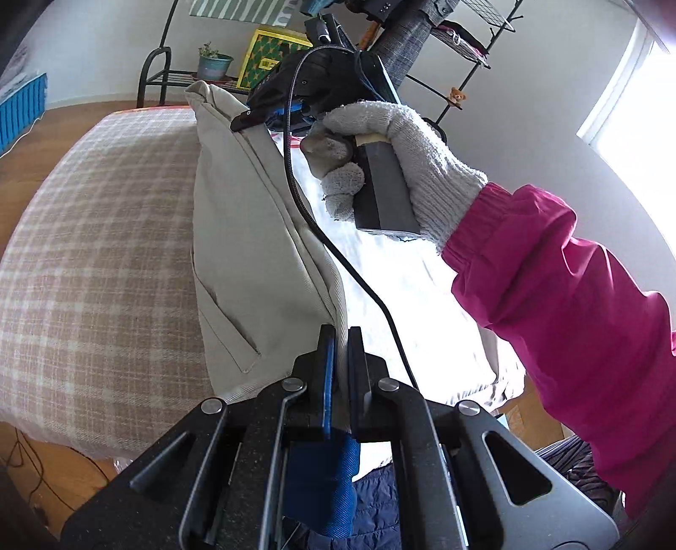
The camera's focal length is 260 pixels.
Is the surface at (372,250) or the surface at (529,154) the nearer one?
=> The surface at (372,250)
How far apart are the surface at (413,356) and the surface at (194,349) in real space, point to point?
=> ~0.219 meters
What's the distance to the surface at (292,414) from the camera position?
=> ~0.068 meters
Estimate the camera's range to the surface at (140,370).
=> ~0.161 meters
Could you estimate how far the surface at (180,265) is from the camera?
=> ~0.234 meters
